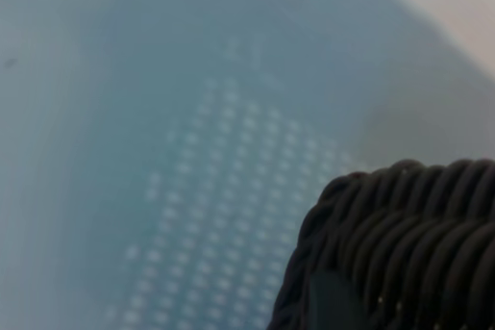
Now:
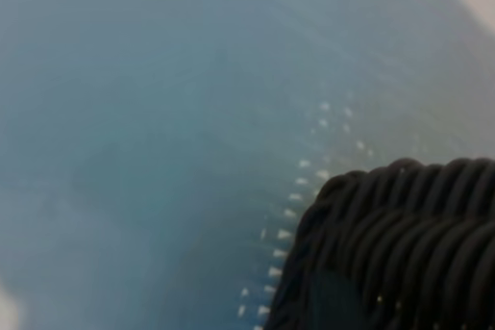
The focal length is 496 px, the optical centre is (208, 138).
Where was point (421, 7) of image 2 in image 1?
out of view
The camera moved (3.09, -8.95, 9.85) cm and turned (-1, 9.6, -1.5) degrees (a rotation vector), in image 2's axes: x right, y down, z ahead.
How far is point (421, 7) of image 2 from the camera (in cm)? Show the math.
Match in image 1: out of view, so can't triangulate
Estimated depth ≈ 17.0 cm
